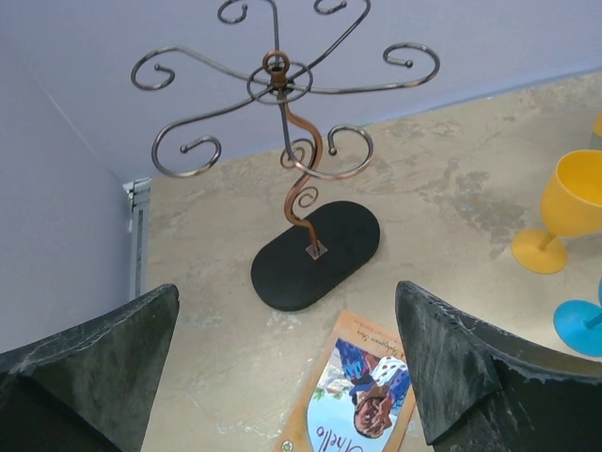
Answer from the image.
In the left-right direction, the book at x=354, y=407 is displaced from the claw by 0.068 meters to the right.
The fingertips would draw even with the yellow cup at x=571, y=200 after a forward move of 0.207 meters.
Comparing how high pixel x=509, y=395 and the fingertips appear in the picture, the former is lower.
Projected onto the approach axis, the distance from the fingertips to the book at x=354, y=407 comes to 0.058 meters.
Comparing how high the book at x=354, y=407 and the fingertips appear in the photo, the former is lower.
